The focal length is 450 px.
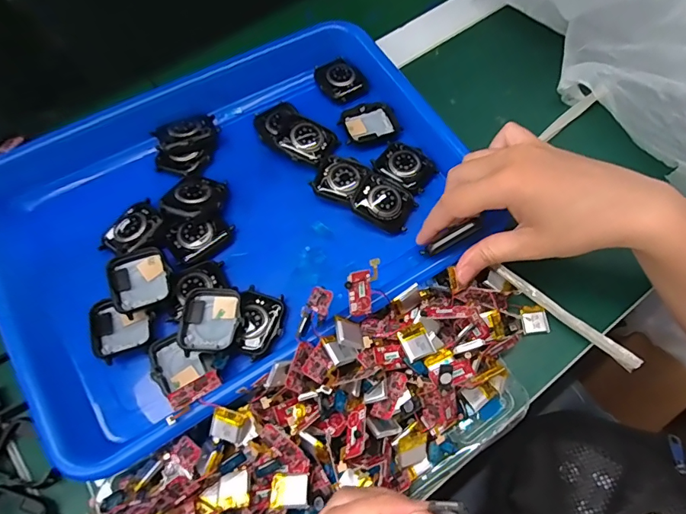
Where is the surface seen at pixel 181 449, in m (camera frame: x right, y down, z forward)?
(-0.093, 0.115, 0.278)

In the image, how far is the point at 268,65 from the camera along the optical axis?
0.406 m

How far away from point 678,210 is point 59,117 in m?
1.197

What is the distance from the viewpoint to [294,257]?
337 millimetres

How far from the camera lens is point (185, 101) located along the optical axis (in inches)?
15.75

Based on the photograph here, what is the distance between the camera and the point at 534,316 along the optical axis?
0.311 metres

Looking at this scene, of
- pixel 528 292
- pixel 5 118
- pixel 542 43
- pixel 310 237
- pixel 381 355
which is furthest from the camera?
pixel 5 118

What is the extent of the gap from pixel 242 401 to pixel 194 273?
96 mm

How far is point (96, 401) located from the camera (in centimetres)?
30.9

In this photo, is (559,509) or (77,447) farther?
(559,509)

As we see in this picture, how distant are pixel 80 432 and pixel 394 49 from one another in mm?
395

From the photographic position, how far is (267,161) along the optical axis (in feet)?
1.216

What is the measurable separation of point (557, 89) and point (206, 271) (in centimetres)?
32.2

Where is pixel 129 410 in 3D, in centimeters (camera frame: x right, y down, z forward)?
(-13.5, 10.1, 31.2)

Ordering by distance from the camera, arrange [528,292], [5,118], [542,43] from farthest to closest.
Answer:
1. [5,118]
2. [542,43]
3. [528,292]

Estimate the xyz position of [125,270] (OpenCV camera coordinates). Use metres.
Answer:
(-0.143, 0.011, 0.332)

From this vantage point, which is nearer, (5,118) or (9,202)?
(9,202)

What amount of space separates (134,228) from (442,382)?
23.8cm

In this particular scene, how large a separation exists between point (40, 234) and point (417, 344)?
281 mm

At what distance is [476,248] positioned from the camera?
29.0 centimetres

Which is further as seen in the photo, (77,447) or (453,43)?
(453,43)

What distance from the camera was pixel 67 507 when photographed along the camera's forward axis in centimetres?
30.2

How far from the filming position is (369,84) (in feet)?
1.313
